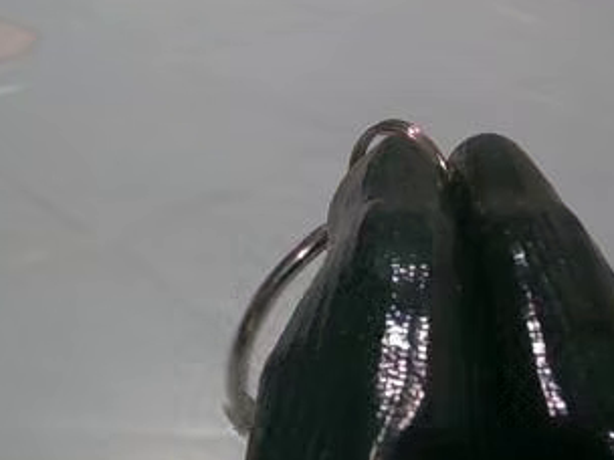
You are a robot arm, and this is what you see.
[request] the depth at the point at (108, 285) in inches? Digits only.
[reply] 9.9
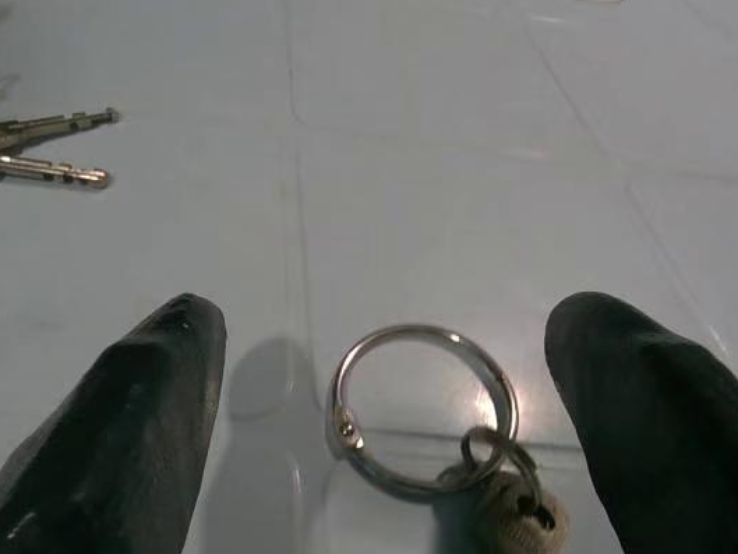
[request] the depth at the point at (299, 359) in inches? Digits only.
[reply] 5.2
